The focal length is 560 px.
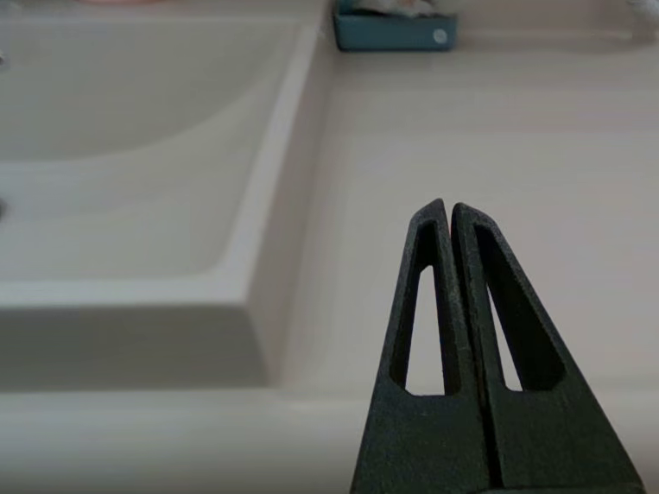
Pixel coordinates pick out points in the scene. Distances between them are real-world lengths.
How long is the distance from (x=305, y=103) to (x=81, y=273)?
18.9 cm

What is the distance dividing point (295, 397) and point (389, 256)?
0.103m

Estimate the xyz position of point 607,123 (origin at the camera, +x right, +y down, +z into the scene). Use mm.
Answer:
(213, -95, 401)

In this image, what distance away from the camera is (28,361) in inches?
9.94

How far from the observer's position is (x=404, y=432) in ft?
0.247

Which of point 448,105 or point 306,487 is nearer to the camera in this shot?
point 306,487

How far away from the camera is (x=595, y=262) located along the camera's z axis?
295mm

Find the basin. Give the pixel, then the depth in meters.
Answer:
[56,180], 0.519 meters

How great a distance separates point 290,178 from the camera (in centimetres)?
32.0

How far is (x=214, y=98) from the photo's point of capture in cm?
49.6

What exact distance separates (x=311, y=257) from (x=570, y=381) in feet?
0.817

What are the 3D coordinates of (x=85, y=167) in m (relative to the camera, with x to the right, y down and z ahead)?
(-0.212, -0.070, 0.526)

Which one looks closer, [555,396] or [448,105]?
[555,396]

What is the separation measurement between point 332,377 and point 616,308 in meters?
0.149

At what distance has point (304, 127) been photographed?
36.7 centimetres

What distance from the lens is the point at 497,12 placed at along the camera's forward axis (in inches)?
21.16

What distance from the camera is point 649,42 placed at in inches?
19.94

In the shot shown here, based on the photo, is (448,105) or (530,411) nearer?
(530,411)
